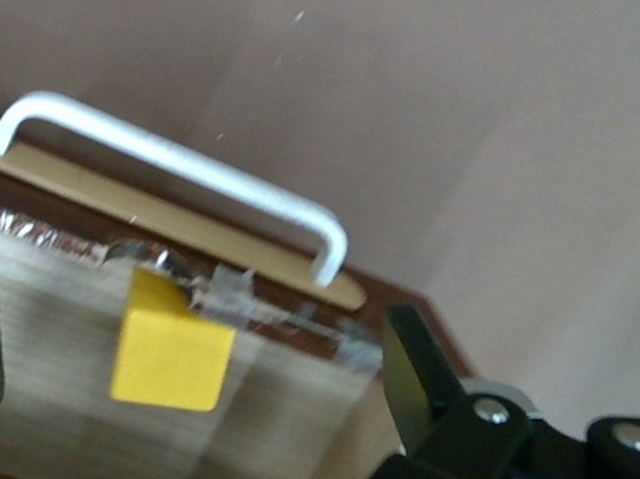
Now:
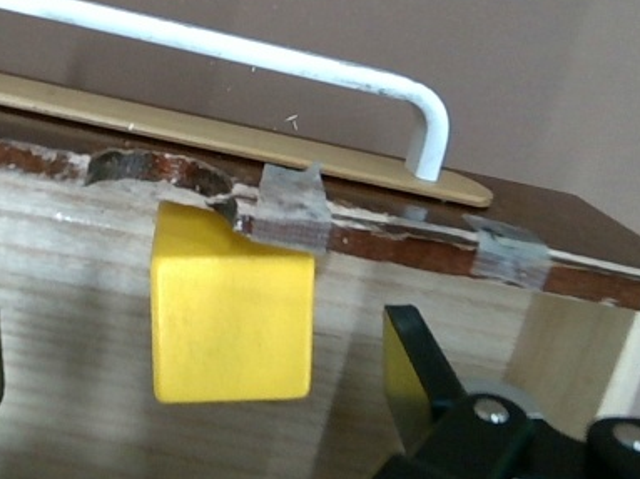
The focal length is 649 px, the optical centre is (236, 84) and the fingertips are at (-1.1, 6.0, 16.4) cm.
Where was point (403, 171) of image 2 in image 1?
[308, 273]
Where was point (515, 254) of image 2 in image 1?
[362, 354]
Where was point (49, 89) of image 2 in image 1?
[79, 173]
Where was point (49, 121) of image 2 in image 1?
[80, 209]
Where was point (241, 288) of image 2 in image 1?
[184, 338]
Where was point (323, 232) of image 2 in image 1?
[244, 321]
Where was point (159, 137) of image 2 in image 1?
[152, 230]
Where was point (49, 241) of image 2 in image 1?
[50, 265]
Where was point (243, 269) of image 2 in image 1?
[187, 326]
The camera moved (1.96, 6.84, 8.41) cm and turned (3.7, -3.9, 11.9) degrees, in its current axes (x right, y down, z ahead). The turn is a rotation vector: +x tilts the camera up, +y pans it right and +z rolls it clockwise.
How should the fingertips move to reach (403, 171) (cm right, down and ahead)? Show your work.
In image 1: (308, 273)
Lens distortion: small
Without the rotation = (308, 273) rotated by (-3.7, 3.9, -11.9) degrees = (398, 297)
Parallax in y = 297 − 171 = 126 px
Pixels from centre = 297 − 84 = 213 px
Depth = (focal length × move down − pixels from centre × move ahead) ÷ parallax = (649 × 6.84 − 213 × 8.41) ÷ 126 = (4439.16 − 1791.33) ÷ 126 = 2647.83 ÷ 126 = 21.0 cm
Right of the camera = (x − centre x) × depth ÷ focal length = (403 − 236) × 21.0 ÷ 649 = 5.4 cm
Down from the camera = (y − centre y) × depth ÷ focal length = (171 − 84) × 21.0 ÷ 649 = 2.8 cm
From the fingertips = (right, down, depth) − fingertips = (5.4, 2.8, 21.0) − (-1.1, 6.0, 16.4) = (6.5, -3.2, 4.6) cm
Would closing now pinch that exact spot? no
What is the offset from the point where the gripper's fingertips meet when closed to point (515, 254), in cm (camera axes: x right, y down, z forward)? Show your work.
In image 1: (362, 354)
Lens distortion: small
Without the rotation = (362, 354) rotated by (-3.7, 3.9, -11.9) degrees = (473, 372)
Parallax in y = 372 − 254 = 118 px
Pixels from centre = 372 − 84 = 288 px
Depth = (focal length × move down − pixels from centre × move ahead) ÷ parallax = (649 × 6.84 − 288 × 8.41) ÷ 118 = (4439.16 − 2422.08) ÷ 118 = 2017.08 ÷ 118 = 17.1 cm
Right of the camera = (x − centre x) × depth ÷ focal length = (515 − 236) × 17.1 ÷ 649 = 7.4 cm
Down from the camera = (y − centre y) × depth ÷ focal length = (254 − 84) × 17.1 ÷ 649 = 4.5 cm
From the fingertips = (right, down, depth) − fingertips = (7.4, 4.5, 17.1) − (-1.1, 6.0, 16.4) = (8.5, -1.5, 0.7) cm
Would closing now pinch that exact spot? no
